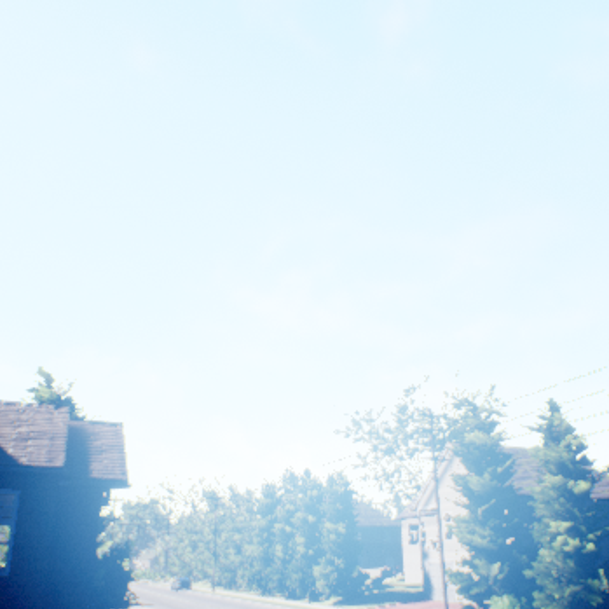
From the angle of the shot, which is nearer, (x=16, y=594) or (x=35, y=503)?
(x=16, y=594)

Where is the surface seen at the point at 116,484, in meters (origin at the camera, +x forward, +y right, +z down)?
(14.33, -5.04, 4.89)

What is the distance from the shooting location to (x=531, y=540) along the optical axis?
111 ft

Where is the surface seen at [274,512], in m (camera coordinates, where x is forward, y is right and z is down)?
(58.88, -3.33, 23.35)

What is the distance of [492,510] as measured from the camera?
29.4 m

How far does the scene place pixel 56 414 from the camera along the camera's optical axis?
54.7 feet

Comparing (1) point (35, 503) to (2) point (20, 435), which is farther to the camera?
(2) point (20, 435)

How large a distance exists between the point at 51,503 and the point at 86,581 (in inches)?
89.8

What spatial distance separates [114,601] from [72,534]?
18.4 metres

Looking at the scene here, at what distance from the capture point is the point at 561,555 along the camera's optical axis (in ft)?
77.7

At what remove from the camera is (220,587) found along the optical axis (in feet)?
232

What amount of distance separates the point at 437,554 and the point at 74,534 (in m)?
32.7

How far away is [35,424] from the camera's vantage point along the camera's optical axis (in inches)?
619

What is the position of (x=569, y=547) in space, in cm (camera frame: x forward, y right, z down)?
(2319, 1170, 1083)

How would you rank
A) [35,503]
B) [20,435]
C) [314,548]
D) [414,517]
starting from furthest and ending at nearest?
[414,517], [314,548], [20,435], [35,503]

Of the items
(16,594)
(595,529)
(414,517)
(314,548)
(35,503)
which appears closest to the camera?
(16,594)

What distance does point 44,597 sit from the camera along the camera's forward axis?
12.7 metres

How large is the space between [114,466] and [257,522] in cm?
4633

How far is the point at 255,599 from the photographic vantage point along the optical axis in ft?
161

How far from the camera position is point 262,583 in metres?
56.9

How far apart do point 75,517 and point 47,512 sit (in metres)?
0.88

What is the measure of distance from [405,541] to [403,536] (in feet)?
1.86
